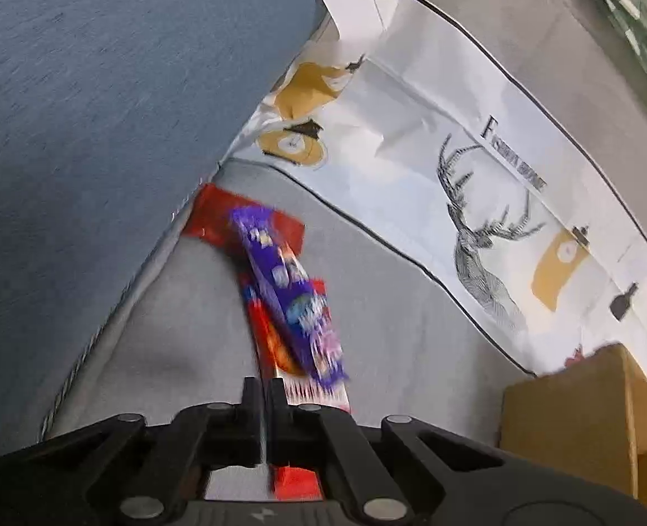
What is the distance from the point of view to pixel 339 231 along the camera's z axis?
0.339m

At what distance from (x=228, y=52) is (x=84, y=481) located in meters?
0.169

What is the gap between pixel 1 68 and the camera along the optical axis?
0.062 m

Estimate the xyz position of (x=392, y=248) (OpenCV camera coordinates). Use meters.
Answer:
(0.061, -0.013, 0.362)

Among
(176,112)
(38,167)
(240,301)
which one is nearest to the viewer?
(38,167)

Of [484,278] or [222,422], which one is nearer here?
[222,422]

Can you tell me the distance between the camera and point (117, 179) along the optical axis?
0.102 m

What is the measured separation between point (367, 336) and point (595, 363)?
0.210 m

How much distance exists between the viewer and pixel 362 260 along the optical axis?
33.6 centimetres

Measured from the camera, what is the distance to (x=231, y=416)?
10.2cm

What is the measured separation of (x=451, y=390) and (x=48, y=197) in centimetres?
32.7

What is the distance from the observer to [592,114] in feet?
1.401

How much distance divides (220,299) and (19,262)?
18.3 centimetres

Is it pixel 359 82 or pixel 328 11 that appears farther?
pixel 359 82

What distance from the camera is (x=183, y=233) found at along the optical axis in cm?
26.3

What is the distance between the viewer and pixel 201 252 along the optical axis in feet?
0.861

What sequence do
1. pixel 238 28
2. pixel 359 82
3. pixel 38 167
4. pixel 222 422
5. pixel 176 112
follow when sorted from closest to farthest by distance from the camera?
1. pixel 38 167
2. pixel 222 422
3. pixel 176 112
4. pixel 238 28
5. pixel 359 82

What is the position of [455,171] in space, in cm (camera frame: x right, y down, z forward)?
(15.9, -10.9, 47.1)

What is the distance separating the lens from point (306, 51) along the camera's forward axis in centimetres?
33.0

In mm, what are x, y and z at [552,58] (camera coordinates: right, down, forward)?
(282, -244, 399)

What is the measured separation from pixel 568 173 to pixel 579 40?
17.6 centimetres

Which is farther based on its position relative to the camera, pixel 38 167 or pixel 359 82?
pixel 359 82
